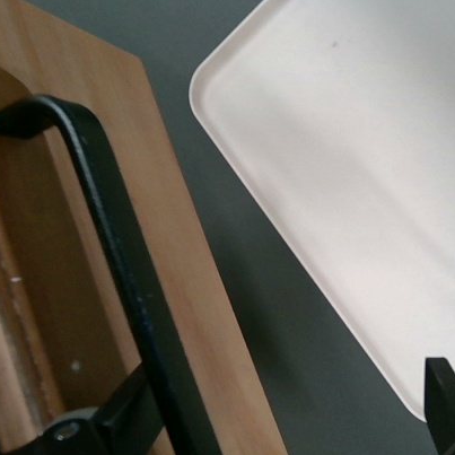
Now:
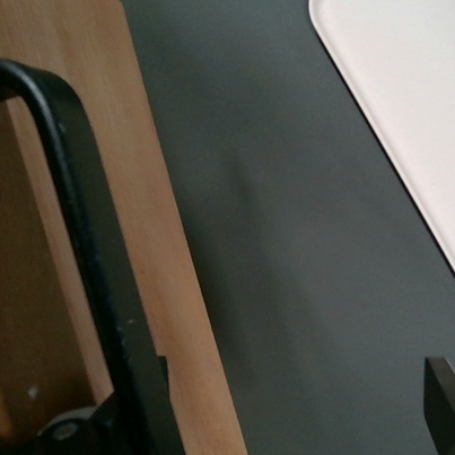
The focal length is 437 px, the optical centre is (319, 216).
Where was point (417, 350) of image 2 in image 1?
[324, 396]
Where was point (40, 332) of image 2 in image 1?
moved
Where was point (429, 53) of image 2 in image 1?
[292, 125]
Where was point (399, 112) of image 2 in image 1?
[275, 179]
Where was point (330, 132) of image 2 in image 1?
[222, 204]
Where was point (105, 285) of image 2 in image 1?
on the gripper
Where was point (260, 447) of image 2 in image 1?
out of view
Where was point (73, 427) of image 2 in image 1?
on the gripper
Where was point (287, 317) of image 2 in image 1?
hidden
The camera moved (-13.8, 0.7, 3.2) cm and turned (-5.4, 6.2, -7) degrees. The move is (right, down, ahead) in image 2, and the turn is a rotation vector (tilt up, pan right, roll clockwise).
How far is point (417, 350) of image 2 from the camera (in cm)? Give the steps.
Same point in image 1: (324, 396)
Lens distortion: small
Corrected for the turn = (324, 396) rotated by (5.4, -6.2, 7) degrees = (258, 347)
Disparity in x = 258 - 417 = -159 px
Pixels from centre = 258 - 319 = -61 px
Depth = (focal length * move right - pixels from centre * move ahead) / disparity = (437 * (-13.8) - (-61) * 3.2) / (-159) = (-6030.6 - (-195.2)) / (-159) = -5835.4 / (-159) = 36.7 cm
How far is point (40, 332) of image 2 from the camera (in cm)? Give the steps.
Same point in image 1: it moved, so can't triangulate
Depth by eye ≈ 12.9 cm
